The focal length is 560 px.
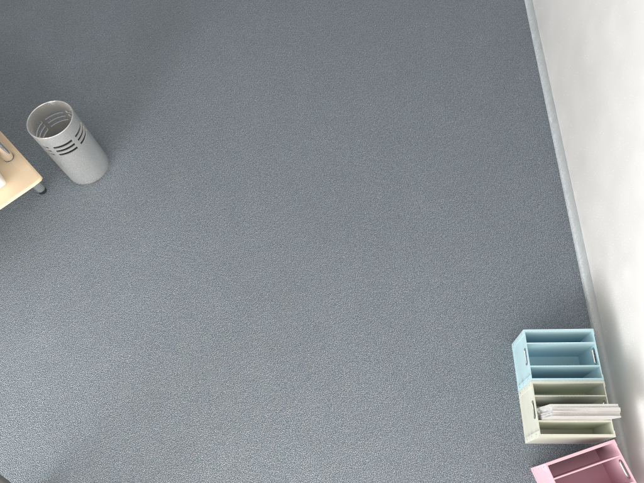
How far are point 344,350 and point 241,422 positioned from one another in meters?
0.49

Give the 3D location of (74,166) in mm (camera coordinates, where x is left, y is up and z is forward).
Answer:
(1145, 348, 2580)

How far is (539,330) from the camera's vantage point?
202 cm

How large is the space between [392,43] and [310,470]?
7.01 feet

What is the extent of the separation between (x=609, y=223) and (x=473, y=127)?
0.83 metres

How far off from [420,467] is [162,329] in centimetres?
117

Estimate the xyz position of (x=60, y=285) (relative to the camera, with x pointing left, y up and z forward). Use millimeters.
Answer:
(1162, -194, 2480)

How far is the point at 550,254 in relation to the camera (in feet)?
7.70

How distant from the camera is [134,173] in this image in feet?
8.91

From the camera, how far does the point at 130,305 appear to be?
2406 mm

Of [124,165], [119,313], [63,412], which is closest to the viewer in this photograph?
[63,412]

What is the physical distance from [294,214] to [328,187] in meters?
0.21

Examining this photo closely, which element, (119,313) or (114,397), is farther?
(119,313)

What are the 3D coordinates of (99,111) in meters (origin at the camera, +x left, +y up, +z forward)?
(1.16, 0.68, 2.91)

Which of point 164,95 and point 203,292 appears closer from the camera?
point 203,292

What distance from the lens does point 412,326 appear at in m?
2.26

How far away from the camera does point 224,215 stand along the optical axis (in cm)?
257

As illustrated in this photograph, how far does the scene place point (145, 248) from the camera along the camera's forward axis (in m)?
2.53

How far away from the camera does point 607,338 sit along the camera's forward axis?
6.94 ft

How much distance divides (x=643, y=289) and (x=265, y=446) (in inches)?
56.5

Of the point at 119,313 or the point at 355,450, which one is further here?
the point at 119,313

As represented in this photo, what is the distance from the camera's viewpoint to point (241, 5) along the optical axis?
3176mm

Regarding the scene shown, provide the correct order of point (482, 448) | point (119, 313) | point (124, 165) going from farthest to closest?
point (124, 165), point (119, 313), point (482, 448)
